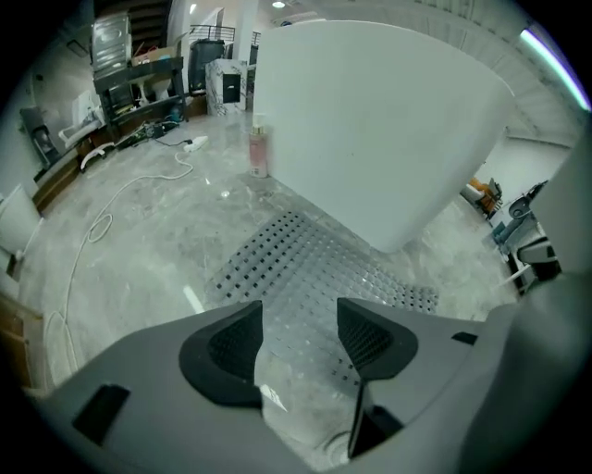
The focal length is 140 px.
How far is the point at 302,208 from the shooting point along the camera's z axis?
510mm

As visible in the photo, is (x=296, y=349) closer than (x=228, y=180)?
Yes

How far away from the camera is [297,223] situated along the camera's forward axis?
1.506 ft

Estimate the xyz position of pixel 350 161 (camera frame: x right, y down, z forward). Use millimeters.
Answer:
(144, -203, 357)

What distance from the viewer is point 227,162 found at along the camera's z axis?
640 millimetres

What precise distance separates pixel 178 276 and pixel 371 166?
57.6 centimetres

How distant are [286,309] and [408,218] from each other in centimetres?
40.1

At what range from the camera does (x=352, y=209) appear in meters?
0.441

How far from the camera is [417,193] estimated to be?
0.283m

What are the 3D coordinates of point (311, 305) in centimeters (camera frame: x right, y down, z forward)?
(3.0, 17.3, 31.0)

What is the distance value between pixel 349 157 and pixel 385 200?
15.7 centimetres

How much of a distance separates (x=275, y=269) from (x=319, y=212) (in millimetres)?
275

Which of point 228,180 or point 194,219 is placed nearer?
point 194,219

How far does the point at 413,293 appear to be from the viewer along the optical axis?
369 millimetres

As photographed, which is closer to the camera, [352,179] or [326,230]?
[352,179]

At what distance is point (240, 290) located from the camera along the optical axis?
0.301 meters

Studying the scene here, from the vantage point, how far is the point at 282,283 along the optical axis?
331mm
